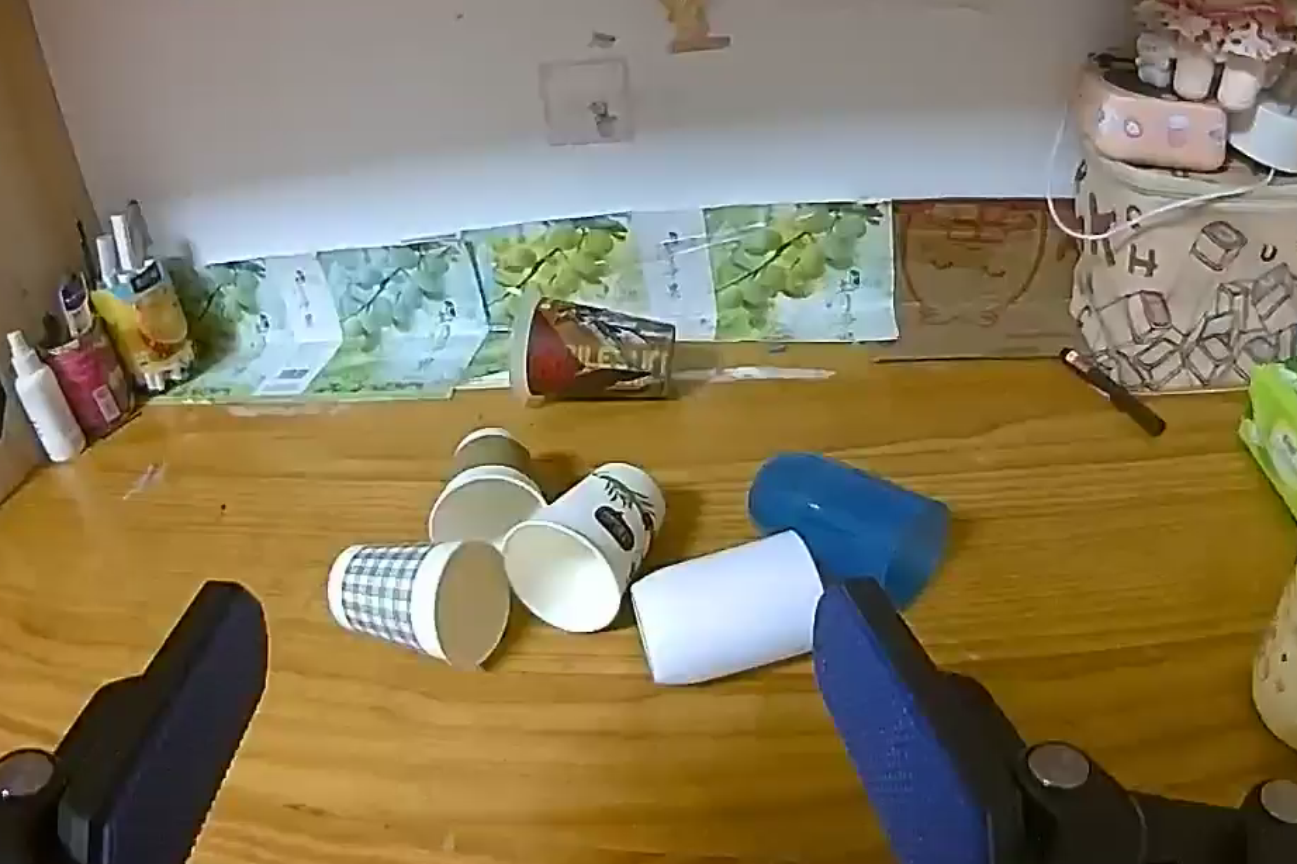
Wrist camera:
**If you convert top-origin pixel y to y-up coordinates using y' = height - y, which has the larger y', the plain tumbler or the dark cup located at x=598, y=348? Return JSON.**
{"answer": "the dark cup"}

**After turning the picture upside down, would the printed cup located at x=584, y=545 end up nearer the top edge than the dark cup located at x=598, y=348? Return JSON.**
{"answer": "yes"}

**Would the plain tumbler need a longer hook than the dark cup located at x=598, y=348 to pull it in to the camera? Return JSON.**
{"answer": "no"}

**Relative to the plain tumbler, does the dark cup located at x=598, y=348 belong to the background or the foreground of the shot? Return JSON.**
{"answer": "the background"}

